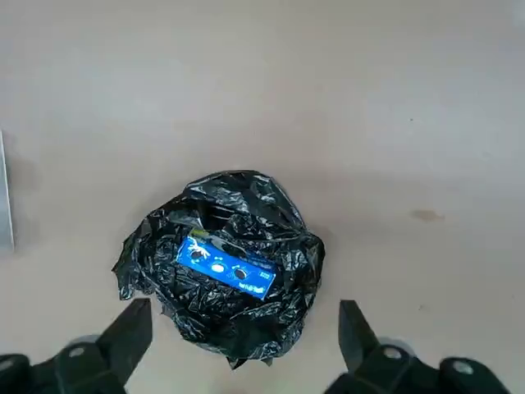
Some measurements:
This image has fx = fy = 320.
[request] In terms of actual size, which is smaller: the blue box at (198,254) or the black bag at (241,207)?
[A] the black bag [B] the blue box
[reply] [B] the blue box
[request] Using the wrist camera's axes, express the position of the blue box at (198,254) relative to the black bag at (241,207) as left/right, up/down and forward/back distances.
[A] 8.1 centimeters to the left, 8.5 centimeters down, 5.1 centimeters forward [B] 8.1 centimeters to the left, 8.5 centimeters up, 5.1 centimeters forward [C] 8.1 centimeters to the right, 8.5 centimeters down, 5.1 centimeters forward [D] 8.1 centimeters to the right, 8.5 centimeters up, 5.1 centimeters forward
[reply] [A] 8.1 centimeters to the left, 8.5 centimeters down, 5.1 centimeters forward
